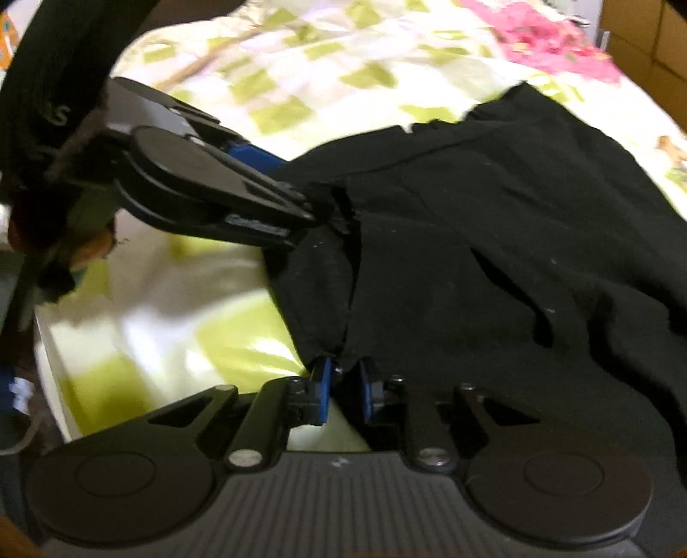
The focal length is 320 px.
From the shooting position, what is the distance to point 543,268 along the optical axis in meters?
0.150

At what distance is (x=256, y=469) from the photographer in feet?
0.173

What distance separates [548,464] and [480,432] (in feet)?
0.062

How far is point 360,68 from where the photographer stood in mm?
317

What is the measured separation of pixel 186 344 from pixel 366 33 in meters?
0.471

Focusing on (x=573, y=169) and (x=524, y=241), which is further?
(x=573, y=169)

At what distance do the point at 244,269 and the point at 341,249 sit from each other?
0.192 ft

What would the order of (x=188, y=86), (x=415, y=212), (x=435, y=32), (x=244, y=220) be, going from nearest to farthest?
(x=244, y=220) → (x=415, y=212) → (x=188, y=86) → (x=435, y=32)

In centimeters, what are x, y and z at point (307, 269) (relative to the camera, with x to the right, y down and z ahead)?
(-1.7, -1.1, 16.8)

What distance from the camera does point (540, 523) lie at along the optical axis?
33 mm

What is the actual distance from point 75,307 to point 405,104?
0.330 metres

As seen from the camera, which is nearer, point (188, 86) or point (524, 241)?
point (524, 241)

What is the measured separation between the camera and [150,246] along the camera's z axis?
176 mm

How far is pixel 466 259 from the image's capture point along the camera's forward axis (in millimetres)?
158

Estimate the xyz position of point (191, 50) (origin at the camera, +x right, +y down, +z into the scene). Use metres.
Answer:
(-0.242, -0.393, 0.373)

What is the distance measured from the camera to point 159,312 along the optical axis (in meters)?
0.159

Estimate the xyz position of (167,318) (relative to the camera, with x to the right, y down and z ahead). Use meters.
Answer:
(-0.095, 0.016, 0.159)

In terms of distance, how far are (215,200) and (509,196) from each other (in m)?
0.178

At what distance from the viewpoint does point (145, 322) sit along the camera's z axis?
154mm

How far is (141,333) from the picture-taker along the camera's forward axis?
0.150 metres

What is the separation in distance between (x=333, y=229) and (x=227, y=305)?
2.85 inches

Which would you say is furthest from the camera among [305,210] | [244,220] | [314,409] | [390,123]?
[390,123]

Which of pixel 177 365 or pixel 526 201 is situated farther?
pixel 526 201
